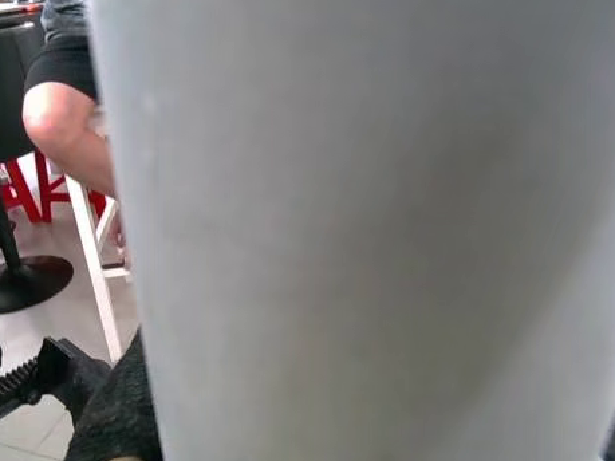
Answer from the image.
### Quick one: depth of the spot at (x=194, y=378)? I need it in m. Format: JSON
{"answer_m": 0.060}

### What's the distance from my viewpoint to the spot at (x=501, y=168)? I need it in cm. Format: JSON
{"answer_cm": 4.6}

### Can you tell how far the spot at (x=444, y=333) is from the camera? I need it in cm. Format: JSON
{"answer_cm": 5.2}

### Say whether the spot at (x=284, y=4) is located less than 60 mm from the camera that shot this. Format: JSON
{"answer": true}

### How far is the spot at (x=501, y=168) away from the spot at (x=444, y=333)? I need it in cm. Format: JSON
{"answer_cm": 1.6}

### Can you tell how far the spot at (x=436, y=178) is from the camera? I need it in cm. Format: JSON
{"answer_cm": 4.6}

